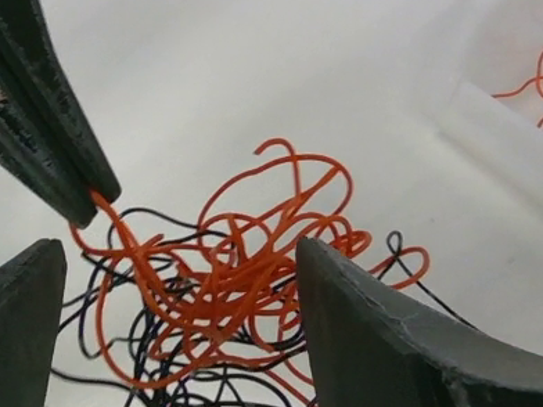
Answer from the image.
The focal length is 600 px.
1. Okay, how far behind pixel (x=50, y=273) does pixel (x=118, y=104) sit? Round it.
approx. 33 centimeters
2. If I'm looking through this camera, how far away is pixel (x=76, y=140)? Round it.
approx. 12 centimeters
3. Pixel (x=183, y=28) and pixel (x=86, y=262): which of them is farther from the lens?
pixel (x=183, y=28)
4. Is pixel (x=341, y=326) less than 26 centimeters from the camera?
yes
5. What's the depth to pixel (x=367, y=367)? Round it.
approx. 10 centimeters
